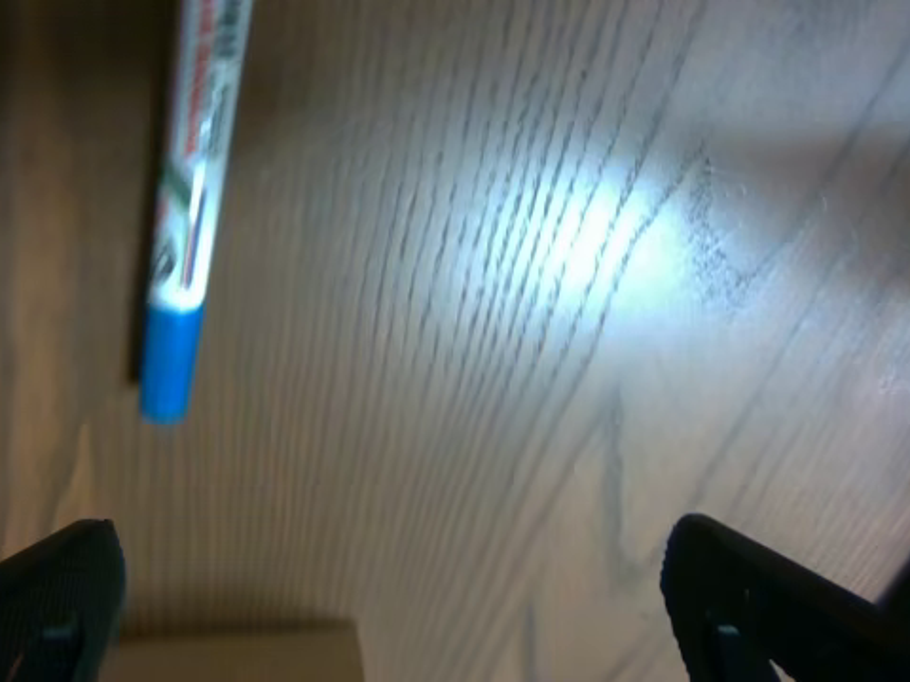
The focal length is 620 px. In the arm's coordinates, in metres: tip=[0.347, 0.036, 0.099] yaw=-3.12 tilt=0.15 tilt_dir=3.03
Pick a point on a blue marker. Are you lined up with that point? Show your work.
Blue marker: at (213, 31)
Spot straight below the gripper: (335, 297)
Offset right in the image ≈ -0.026 m
Offset up in the image ≈ 0.076 m
Image right, in the arm's axes = (cos(yaw), sin(yaw)) = (cos(-3.12), sin(-3.12)) = (-1.000, -0.022)
Image up, in the arm's axes = (-sin(yaw), cos(yaw)) = (0.022, -1.000)
Move = offset right × image right + offset up × image up = -0.026 × (-1.000, -0.022) + 0.076 × (0.022, -1.000) = (0.028, -0.075) m
New position = tip + move = (0.347, 0.036) + (0.028, -0.075) = (0.375, -0.039) m
Length of the move = √(0.028² + (-0.075)²) = 0.080 m
Lined up (within 0.02 m)? 0.080 ≥ 0.02, so no
